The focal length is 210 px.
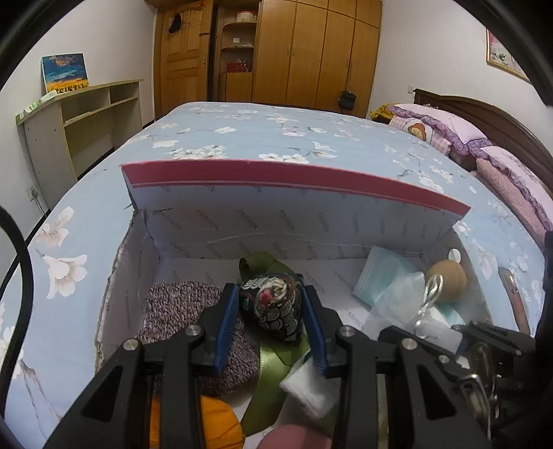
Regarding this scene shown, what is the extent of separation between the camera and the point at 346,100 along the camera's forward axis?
2.202 meters

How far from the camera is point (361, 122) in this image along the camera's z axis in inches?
40.57

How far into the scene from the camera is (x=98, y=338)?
6.9 centimetres

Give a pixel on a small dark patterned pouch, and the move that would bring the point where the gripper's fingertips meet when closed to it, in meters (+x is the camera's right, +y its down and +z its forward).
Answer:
[275, 304], offset (0.004, -0.002, -0.031)

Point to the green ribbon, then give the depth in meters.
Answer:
[273,363], 0.103 meters

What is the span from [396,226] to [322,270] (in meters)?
0.074

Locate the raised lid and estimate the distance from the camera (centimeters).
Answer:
(294, 193), 12.6 centimeters

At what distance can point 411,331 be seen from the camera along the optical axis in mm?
96

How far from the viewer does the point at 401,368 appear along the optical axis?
0.177 ft

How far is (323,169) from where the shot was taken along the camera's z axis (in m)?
0.114

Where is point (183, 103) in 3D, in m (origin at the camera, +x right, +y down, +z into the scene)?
(-1.210, -1.912, 2.432)

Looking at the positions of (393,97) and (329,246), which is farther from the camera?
(393,97)

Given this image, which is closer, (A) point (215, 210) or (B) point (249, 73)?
(A) point (215, 210)

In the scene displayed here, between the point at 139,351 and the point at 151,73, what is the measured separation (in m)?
3.483

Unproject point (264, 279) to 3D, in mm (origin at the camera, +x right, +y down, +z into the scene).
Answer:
(-2, 23, 112)

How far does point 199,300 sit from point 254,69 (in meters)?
2.772

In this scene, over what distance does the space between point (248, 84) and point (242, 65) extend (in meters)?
0.348

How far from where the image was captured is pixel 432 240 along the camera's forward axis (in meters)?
0.170

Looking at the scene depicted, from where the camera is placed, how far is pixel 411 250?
0.183 meters

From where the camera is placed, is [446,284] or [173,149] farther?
[173,149]
